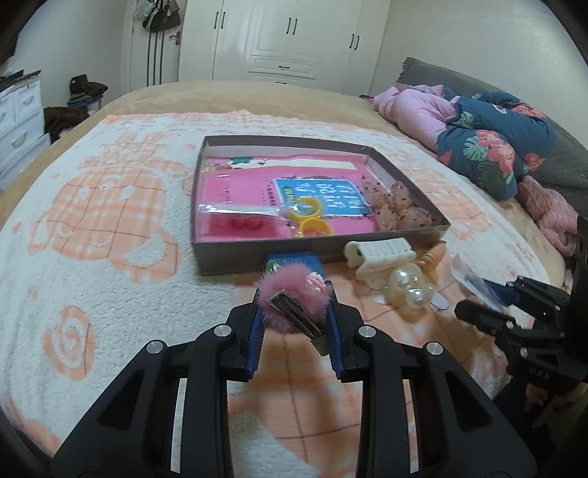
[request] is the camera less than 0.16 m away from the spotted gauze bow at column 401, row 205
(Y/N)
[reply] N
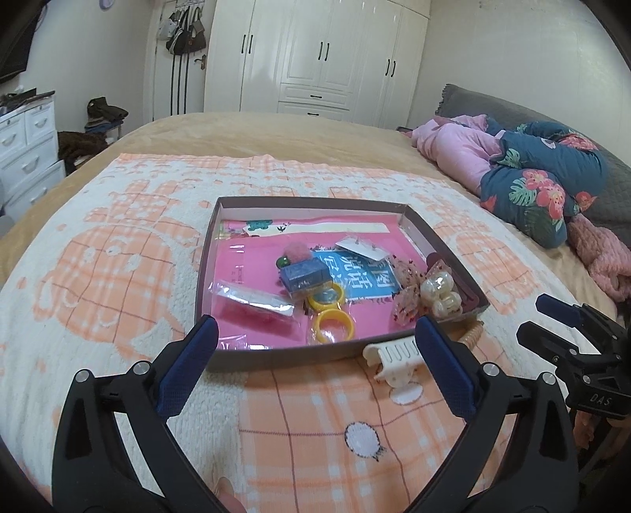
[request] is the camera less than 0.1 m away from the small blue box at column 306, row 276
(Y/N)
[reply] N
